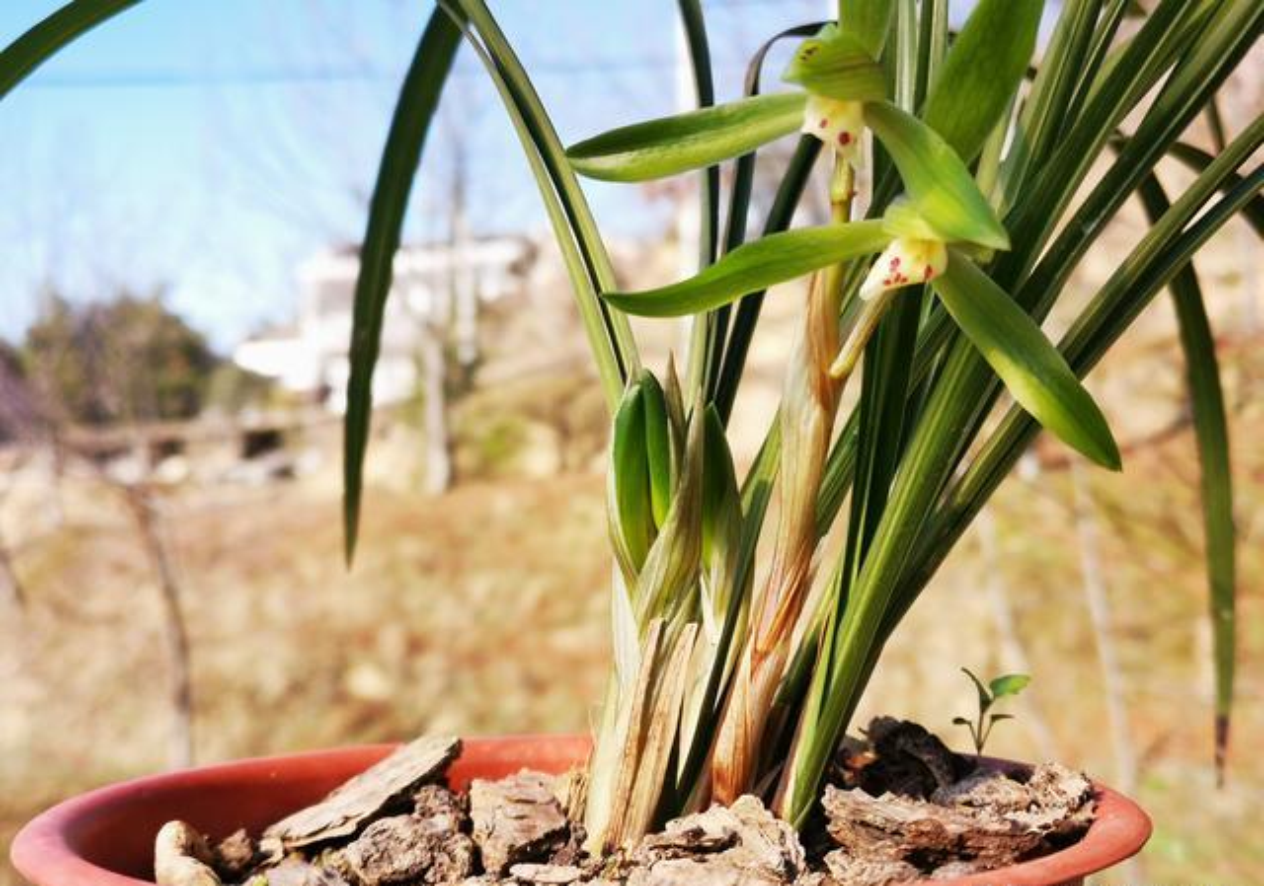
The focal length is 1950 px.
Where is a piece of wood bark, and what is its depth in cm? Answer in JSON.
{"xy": [960, 821], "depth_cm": 32.8}
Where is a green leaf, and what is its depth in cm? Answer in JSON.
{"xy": [1211, 472], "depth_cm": 42.0}
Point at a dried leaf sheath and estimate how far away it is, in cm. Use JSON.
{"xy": [790, 541], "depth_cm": 34.2}
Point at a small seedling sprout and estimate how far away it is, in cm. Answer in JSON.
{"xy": [988, 703], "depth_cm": 38.7}
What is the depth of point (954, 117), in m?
0.302
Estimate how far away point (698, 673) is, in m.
0.350
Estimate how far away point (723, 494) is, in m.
0.347
